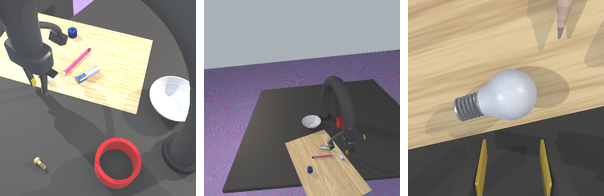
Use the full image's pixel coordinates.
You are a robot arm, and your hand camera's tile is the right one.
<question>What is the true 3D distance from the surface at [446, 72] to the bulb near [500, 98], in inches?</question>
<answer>Roughly 1.4 in in a straight line.</answer>
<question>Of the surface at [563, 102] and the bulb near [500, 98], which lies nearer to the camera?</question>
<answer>The bulb near [500, 98] is nearer.</answer>
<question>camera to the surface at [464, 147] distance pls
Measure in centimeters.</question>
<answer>I'd estimate 13.4 cm.</answer>
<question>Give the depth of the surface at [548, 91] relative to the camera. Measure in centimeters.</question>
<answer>About 11.0 cm from the camera.</answer>
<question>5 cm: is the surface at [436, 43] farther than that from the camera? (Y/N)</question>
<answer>Y</answer>
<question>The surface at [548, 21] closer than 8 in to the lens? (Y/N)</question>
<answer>Y</answer>
